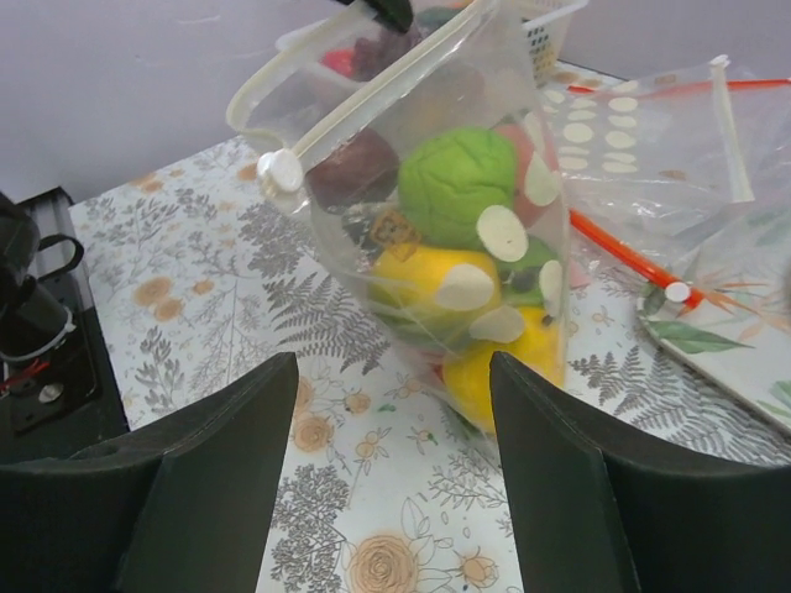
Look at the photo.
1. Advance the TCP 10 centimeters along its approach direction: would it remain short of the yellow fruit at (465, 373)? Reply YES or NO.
NO
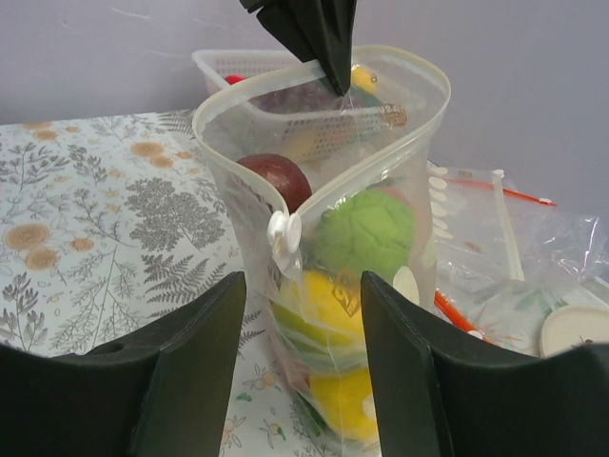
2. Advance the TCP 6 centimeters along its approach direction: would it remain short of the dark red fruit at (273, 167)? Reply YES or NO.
YES
